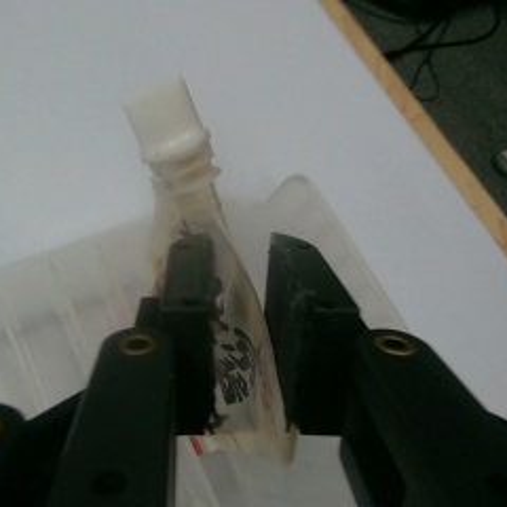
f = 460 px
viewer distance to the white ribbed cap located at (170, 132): 11 cm
